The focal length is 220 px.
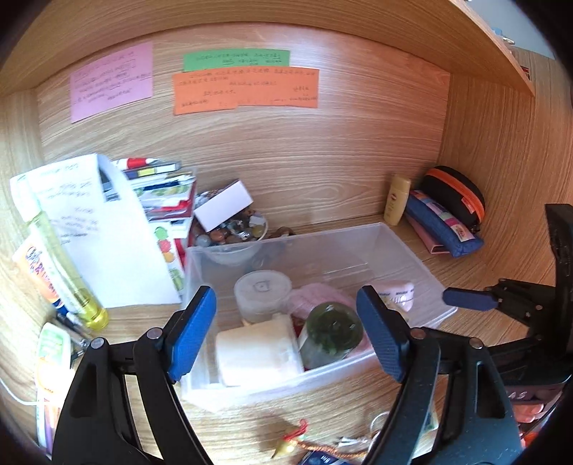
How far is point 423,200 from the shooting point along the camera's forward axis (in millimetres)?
368

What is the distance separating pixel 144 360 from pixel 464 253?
424mm

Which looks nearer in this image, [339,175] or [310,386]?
[310,386]

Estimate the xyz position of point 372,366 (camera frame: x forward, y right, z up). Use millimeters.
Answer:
(192, 92, -145)

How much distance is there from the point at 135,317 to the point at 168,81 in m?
0.319

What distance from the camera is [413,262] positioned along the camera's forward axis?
0.231 meters

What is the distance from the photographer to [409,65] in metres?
0.271

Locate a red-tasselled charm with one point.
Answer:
(294, 438)

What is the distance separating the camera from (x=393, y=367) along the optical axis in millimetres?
63

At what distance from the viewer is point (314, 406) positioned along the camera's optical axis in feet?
0.527

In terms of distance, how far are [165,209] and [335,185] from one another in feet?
0.941

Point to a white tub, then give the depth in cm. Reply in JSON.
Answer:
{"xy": [261, 293], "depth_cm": 22.9}

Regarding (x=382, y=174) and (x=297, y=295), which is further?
(x=382, y=174)

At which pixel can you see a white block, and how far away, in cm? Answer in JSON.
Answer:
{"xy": [258, 349], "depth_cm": 15.2}

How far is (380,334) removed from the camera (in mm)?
79

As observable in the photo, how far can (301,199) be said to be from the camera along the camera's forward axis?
0.379m

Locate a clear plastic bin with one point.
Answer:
[412, 250]

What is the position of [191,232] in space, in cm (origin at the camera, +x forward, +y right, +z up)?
(27.2, -12.6, -0.1)

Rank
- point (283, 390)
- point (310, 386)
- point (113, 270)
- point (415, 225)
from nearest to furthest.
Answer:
point (283, 390) → point (310, 386) → point (113, 270) → point (415, 225)

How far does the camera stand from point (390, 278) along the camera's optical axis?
0.904 feet

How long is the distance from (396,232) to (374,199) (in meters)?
0.082

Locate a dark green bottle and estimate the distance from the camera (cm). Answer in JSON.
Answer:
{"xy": [331, 338], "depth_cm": 12.9}
